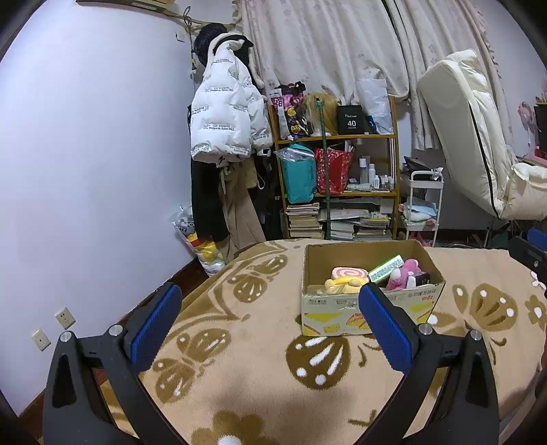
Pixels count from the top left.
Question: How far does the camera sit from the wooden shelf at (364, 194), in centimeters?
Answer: Around 109.1 cm.

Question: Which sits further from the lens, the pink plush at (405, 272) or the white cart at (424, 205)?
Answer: The white cart is more distant.

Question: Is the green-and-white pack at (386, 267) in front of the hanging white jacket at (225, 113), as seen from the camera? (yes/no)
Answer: yes

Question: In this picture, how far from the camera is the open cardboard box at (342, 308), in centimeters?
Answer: Its depth is about 28.6 cm.

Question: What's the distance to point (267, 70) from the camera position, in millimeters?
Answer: Looks like 1126 mm.

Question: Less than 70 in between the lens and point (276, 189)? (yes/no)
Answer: yes

